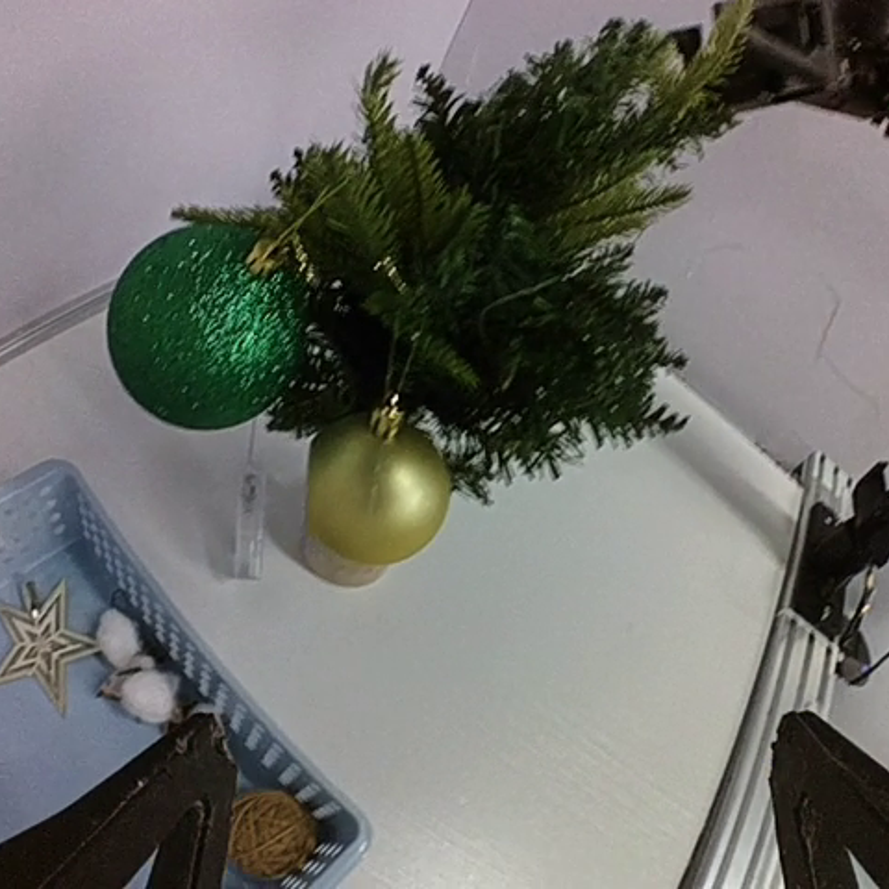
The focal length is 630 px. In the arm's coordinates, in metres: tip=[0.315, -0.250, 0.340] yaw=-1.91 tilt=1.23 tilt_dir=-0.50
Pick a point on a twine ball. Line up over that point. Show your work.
Twine ball: pixel (267, 836)
Going straight down, the gripper lands at: (298, 852)
Offset right in the image ≈ -0.018 m
Offset up in the image ≈ 0.006 m
Image right, in the arm's axes = (cos(yaw), sin(yaw)) = (cos(-1.91), sin(-1.91)) = (-0.333, -0.943)
Image up, in the arm's axes = (-sin(yaw), cos(yaw)) = (0.943, -0.333)
Move = offset right × image right + offset up × image up = -0.018 × (-0.333, -0.943) + 0.006 × (0.943, -0.333) = (0.012, 0.015) m
Goal = tip + move = (0.315, -0.250) + (0.012, 0.015) = (0.327, -0.235) m
Length of the move = √(0.012² + 0.015²) = 0.019 m
Lined up to begin with (within 0.02 m)? 0.019 < 0.02, so yes
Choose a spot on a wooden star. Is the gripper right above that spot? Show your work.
Wooden star: pixel (41, 641)
Going straight down, the gripper lands at: (298, 852)
Offset right in the image ≈ -0.188 m
Offset up in the image ≈ 0.095 m
Image right, in the arm's axes = (cos(yaw), sin(yaw)) = (cos(-1.91), sin(-1.91)) = (-0.333, -0.943)
Image up, in the arm's axes = (-sin(yaw), cos(yaw)) = (0.943, -0.333)
Move = offset right × image right + offset up × image up = -0.188 × (-0.333, -0.943) + 0.095 × (0.943, -0.333) = (0.152, 0.146) m
Goal = tip + move = (0.315, -0.250) + (0.152, 0.146) = (0.467, -0.104) m
Length of the move = √(0.152² + 0.146²) = 0.211 m
Lined up (within 0.02 m)? 0.211 ≥ 0.02, so no
